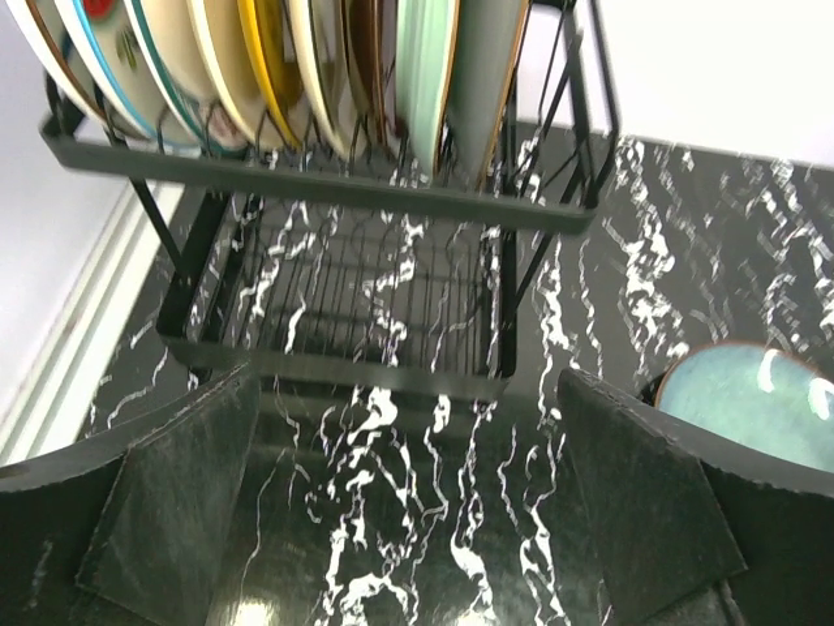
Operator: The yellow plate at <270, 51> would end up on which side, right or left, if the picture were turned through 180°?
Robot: right
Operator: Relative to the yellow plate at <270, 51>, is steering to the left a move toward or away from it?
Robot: toward
